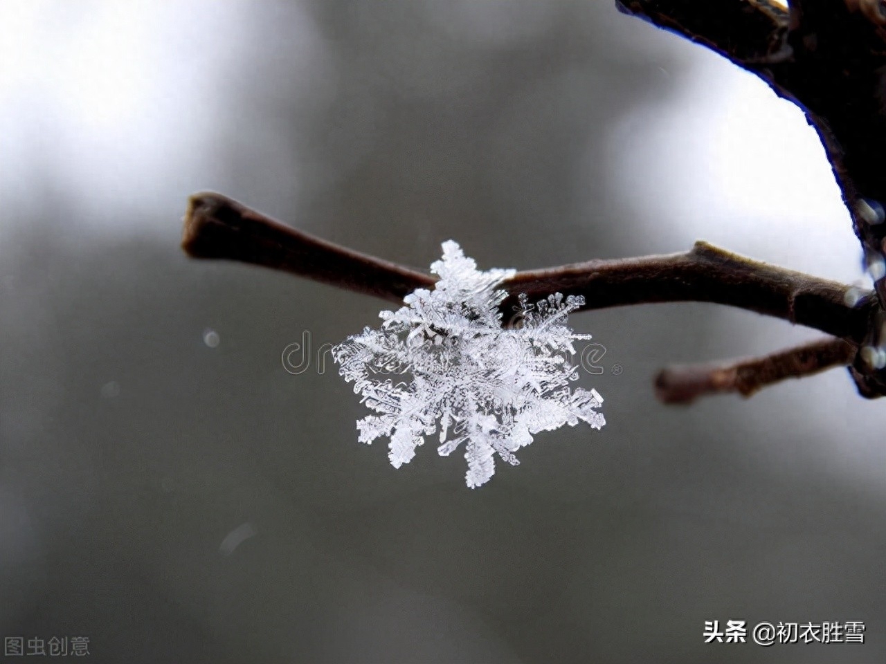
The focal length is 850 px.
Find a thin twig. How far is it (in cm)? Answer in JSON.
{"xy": [581, 278], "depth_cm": 1.6}
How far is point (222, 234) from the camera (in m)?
0.02
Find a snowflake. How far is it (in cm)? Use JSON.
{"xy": [468, 370], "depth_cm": 1.7}
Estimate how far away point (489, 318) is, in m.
0.02
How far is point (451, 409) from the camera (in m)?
0.02
